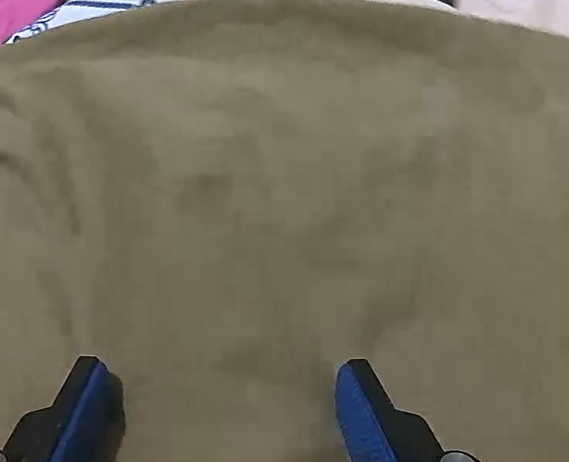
* **camera-nearest of the spot at (77, 50) and the spot at (507, 310):** The spot at (507, 310)
* **the spot at (404, 431) z distance from camera:** 9 cm
* **estimated 3D distance, the spot at (30, 334) to the spot at (77, 50):** 13 cm
* **the spot at (408, 232) camera distance:** 14 cm
* **range the spot at (507, 310) to the spot at (404, 431):** 6 cm
* **the spot at (291, 234) to the spot at (214, 30) dist:** 10 cm
* **far object the spot at (214, 30) vs the spot at (30, 334):** The spot at (214, 30)
